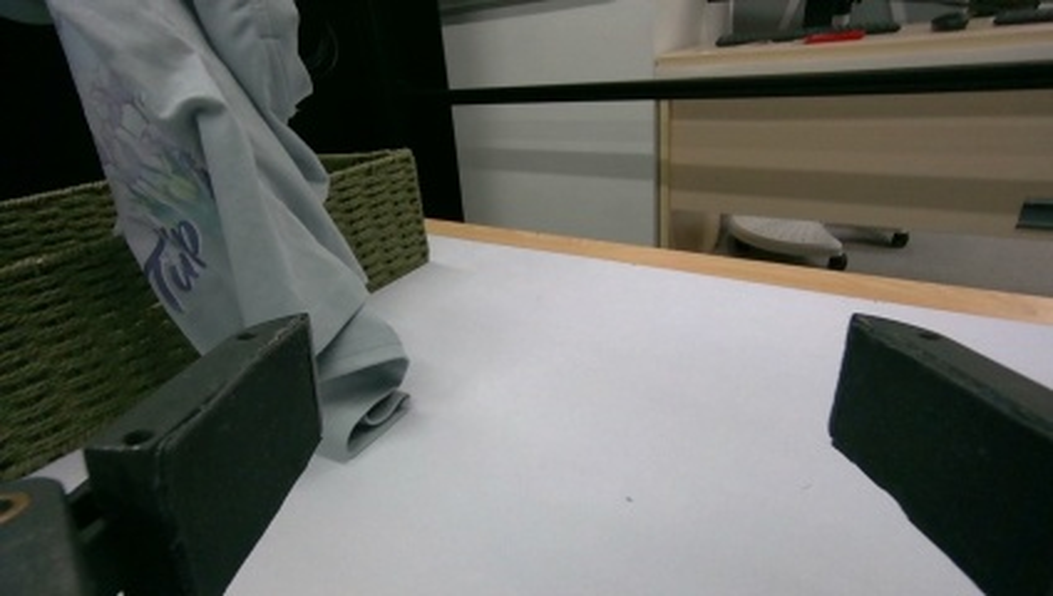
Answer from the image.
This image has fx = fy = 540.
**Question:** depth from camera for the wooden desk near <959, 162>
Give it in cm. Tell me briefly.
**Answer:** 120.1 cm or so.

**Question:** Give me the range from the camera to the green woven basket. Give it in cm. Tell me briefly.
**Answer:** Maybe 33.7 cm.

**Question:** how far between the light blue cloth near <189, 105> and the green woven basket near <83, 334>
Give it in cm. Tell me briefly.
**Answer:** approx 17.7 cm

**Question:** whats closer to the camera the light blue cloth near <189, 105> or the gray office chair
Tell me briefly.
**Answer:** Going with the light blue cloth.

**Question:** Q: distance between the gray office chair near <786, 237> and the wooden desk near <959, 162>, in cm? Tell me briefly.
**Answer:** 69.9 cm or so.

